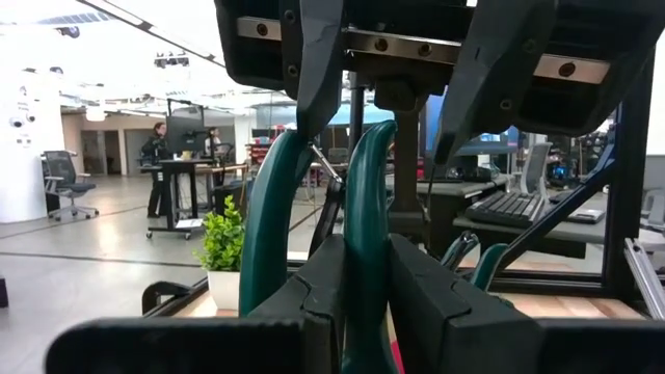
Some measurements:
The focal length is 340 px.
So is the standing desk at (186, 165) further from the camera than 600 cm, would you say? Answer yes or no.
no

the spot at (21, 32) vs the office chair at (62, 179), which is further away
the office chair at (62, 179)

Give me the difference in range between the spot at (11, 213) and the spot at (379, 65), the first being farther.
around 417 cm

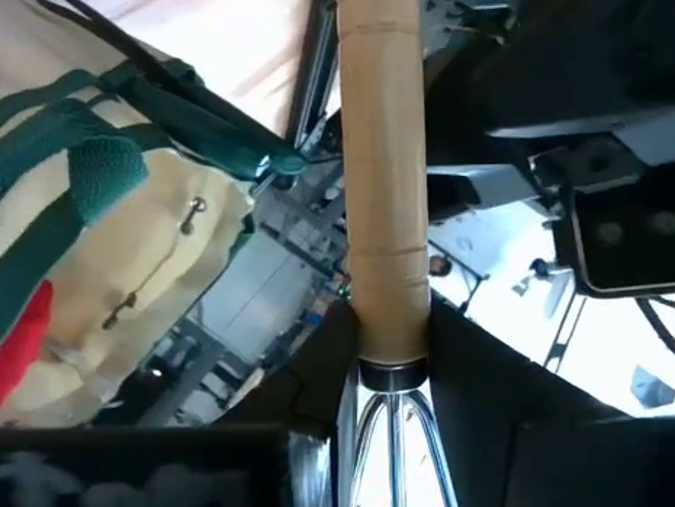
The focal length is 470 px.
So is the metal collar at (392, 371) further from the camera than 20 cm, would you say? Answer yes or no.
no

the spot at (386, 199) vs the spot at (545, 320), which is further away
the spot at (545, 320)

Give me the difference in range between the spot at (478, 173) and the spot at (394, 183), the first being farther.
around 7 cm

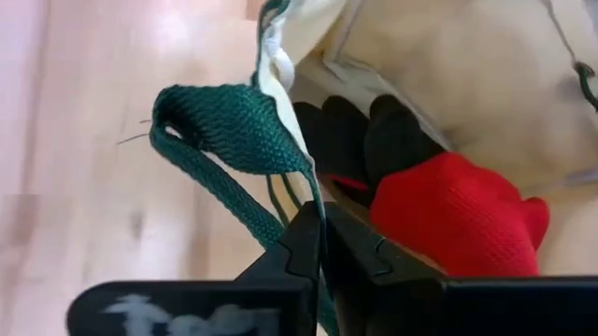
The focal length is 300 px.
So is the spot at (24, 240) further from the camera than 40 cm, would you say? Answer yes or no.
no

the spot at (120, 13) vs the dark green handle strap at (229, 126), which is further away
the spot at (120, 13)

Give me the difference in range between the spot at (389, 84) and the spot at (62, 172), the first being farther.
around 4 cm

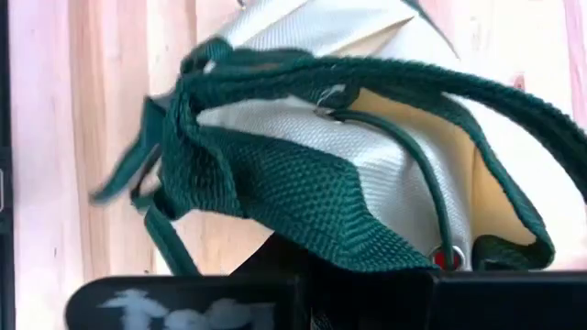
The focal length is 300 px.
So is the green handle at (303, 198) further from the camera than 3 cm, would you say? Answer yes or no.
yes

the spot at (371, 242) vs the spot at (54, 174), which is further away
the spot at (54, 174)

